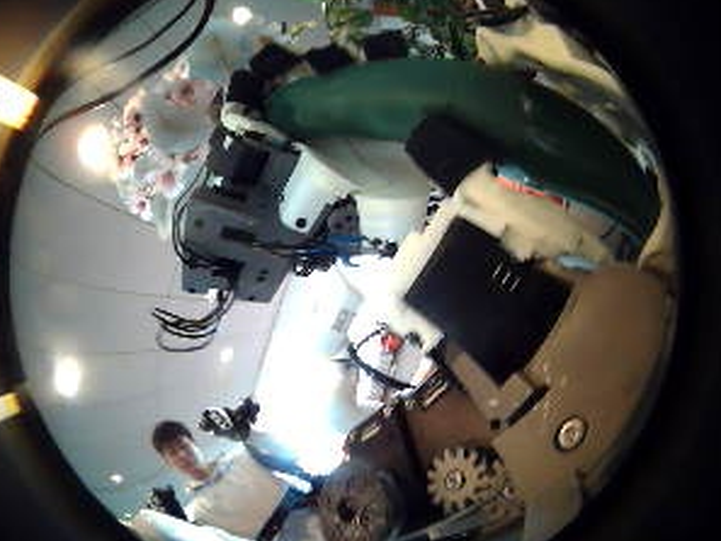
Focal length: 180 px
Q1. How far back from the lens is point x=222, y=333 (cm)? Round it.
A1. 174

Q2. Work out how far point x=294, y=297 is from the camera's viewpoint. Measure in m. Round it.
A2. 2.93

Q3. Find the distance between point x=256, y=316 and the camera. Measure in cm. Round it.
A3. 230

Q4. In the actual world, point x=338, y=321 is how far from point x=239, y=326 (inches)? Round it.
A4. 92

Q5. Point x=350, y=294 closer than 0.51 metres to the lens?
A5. Yes.

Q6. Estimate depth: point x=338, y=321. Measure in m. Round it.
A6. 0.34

